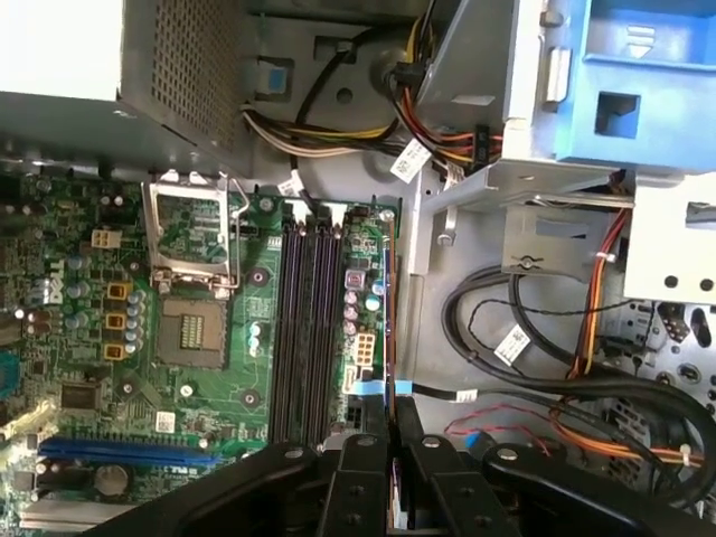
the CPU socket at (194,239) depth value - 26.4 centimetres
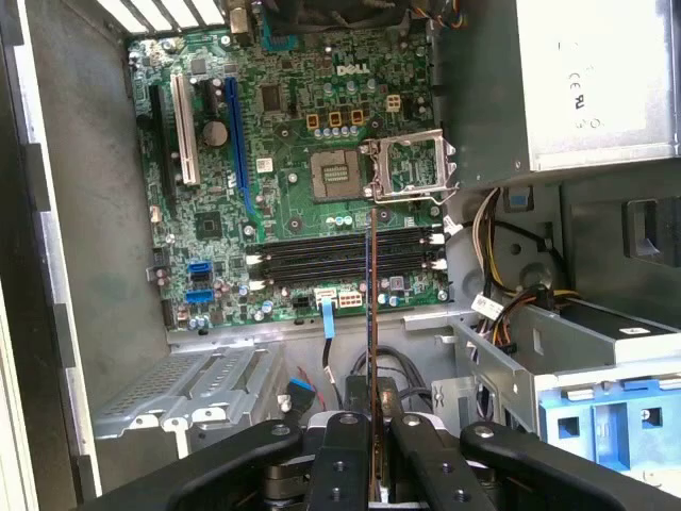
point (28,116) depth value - 19.6 centimetres
